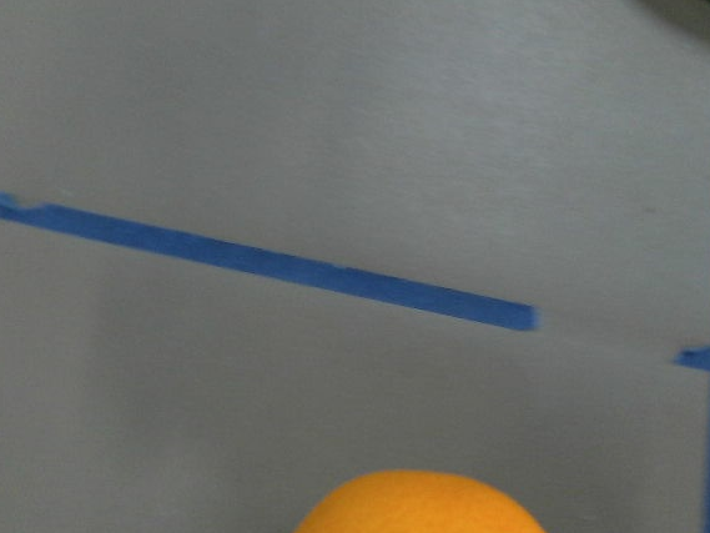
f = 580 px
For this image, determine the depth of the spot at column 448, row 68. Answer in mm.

230 millimetres

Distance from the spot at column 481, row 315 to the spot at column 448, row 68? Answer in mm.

100 millimetres

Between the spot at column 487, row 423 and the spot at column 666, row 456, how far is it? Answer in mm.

66 millimetres

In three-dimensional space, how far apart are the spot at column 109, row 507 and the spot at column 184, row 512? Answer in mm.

25 millimetres

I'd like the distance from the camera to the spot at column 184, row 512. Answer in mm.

195 millimetres

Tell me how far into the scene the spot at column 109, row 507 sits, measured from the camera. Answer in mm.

195 millimetres

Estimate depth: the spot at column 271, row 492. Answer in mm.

198 millimetres

